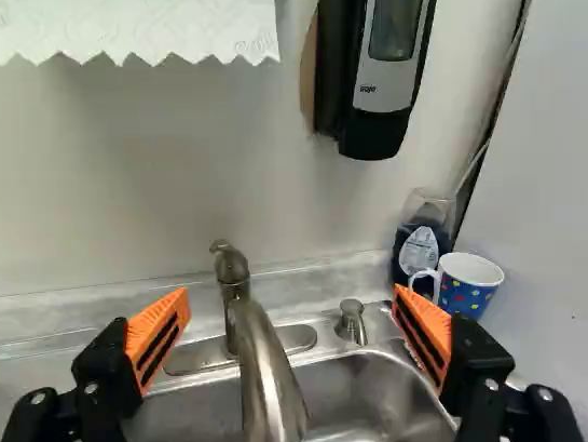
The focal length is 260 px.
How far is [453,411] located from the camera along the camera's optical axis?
0.369 feet

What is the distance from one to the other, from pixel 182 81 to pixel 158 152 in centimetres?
10.2

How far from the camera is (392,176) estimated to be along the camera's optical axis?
477 millimetres

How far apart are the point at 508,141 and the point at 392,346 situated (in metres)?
0.37

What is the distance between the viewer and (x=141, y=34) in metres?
0.16

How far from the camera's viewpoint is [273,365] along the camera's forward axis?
0.659 ft

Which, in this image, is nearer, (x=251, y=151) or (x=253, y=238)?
(x=251, y=151)

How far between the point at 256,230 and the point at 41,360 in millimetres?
423

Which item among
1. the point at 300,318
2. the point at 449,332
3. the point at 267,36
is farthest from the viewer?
the point at 300,318

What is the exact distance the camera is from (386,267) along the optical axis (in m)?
0.54

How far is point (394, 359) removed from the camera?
42.2 cm

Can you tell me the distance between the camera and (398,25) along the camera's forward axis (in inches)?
11.25

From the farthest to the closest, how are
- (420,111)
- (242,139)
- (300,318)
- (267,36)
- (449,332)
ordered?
(300,318) → (420,111) → (242,139) → (267,36) → (449,332)

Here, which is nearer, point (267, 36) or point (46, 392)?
point (46, 392)

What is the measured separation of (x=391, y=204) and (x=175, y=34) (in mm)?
438

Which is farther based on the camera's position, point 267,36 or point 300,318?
point 300,318

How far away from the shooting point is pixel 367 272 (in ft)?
1.75

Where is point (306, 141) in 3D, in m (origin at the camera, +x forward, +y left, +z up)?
(0.415, -0.020, 0.126)

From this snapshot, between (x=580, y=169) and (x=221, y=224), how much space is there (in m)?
0.49

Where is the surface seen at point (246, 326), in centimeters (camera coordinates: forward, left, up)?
(23.0, 4.3, -9.7)

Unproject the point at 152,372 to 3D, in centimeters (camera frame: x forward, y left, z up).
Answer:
(13.1, 7.5, -8.1)

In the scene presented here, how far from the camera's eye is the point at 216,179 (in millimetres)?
408

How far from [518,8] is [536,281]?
39.8 centimetres
